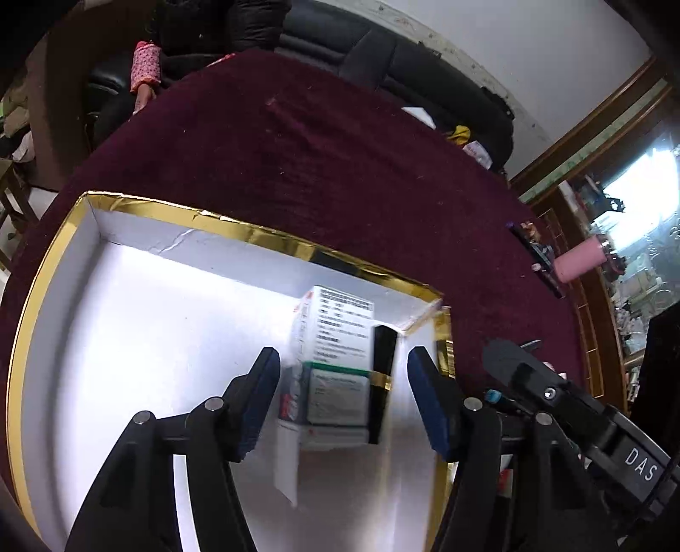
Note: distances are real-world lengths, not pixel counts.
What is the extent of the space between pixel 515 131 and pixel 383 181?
5.295 feet

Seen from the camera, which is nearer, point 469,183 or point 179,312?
point 179,312

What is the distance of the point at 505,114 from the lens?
3.206 ft

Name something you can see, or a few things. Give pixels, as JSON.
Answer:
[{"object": "gold band", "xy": [383, 382]}]

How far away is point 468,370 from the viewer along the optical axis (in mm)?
204

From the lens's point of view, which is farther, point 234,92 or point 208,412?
point 234,92

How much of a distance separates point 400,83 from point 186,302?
126.1cm

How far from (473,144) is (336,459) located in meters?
1.29

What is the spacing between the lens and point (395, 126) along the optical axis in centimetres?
33.1

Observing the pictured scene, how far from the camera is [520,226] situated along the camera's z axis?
1.362ft

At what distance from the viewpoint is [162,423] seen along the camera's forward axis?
2.55 inches

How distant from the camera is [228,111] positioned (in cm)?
19.8

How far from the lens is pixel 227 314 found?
0.13 m

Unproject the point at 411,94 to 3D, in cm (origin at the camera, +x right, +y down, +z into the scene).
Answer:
(32.7, -89.1, 92.9)

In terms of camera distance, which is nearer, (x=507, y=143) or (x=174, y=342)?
(x=174, y=342)

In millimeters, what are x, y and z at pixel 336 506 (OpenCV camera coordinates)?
(-2, 129, 112)

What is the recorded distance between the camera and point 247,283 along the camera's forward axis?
0.477ft

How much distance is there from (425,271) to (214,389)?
0.19m
